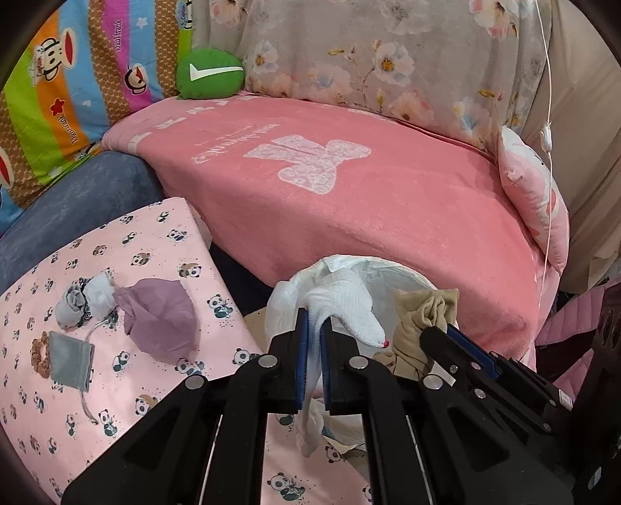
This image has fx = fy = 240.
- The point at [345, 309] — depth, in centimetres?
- 12.6 cm
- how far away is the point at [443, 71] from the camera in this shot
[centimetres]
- 54.9 cm
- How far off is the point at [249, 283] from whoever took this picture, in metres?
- 0.562 m
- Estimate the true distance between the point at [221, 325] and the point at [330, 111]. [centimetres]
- 81.3 cm
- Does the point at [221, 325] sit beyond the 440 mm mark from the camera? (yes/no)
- No
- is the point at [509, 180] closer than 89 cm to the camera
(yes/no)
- Yes
